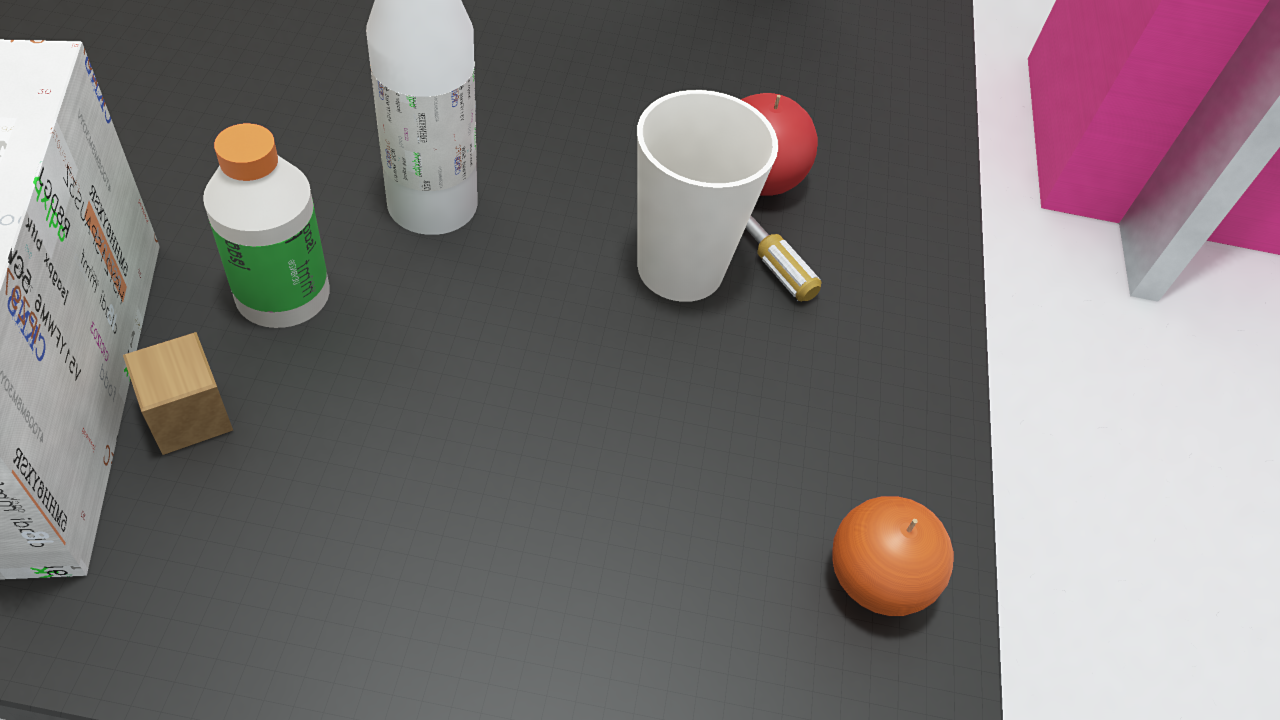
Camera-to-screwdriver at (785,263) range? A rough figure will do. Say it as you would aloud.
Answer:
six hundred eighty-eight millimetres
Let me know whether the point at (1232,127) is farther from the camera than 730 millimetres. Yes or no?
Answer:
yes
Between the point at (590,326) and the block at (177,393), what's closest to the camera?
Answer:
the block at (177,393)
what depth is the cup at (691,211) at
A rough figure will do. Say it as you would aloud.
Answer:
six hundred five millimetres
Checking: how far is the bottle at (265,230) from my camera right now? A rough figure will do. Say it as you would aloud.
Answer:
five hundred seventy-two millimetres
